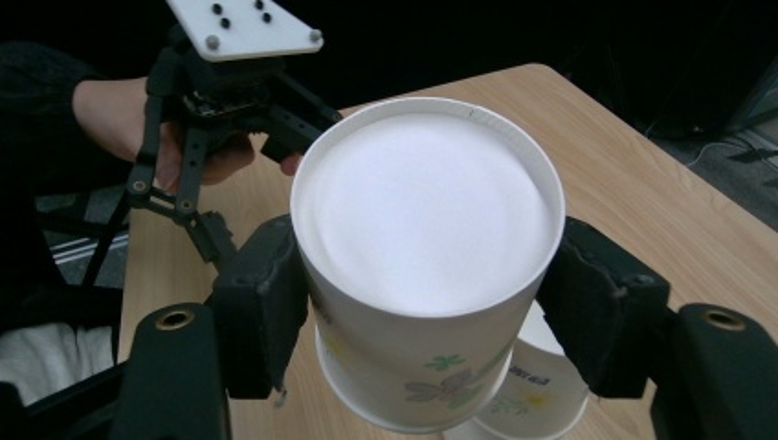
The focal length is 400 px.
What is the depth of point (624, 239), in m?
0.38
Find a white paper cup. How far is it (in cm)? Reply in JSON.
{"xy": [428, 200], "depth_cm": 8.5}
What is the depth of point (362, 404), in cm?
10.4
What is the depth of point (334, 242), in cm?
8.0
